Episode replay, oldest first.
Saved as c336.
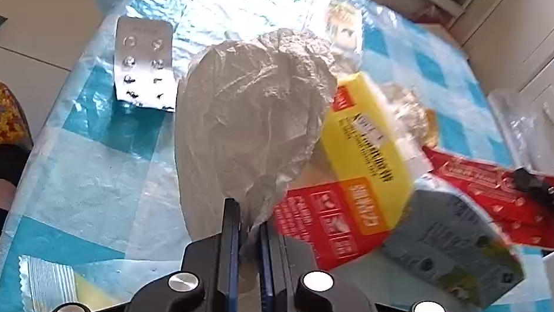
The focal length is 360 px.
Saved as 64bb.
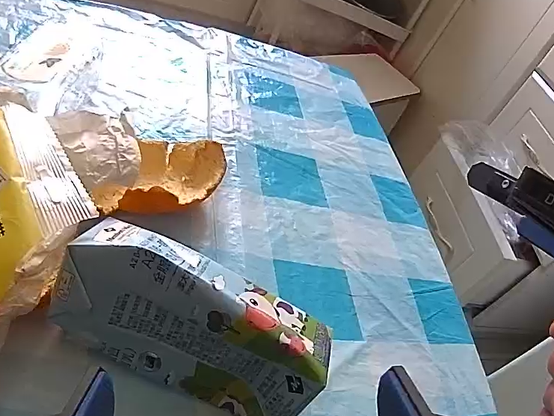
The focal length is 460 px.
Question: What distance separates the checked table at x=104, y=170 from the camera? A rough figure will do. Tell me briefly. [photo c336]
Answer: It's roughly 188 mm from the lens.

